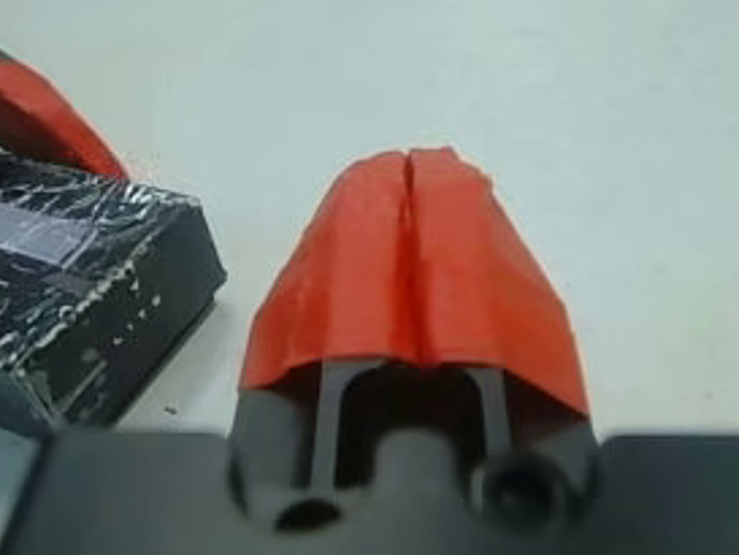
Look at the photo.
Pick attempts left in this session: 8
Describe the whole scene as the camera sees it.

A gripper with red-covered fingertips reaches out over a pale, mostly empty surface, with its fingers closed together. To the left is a dark block with a shiny, scuffed covering, and another red item is partly visible behind it.

From this vantage point, how far off is point (729,253), in centimeters?

18.2

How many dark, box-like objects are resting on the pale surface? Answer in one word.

One

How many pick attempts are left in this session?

There are 8 pick attempts left in this session.

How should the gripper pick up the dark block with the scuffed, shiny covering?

Open the jaws, line them up with two opposite sides of the block, and close gently so the covering isn't torn.

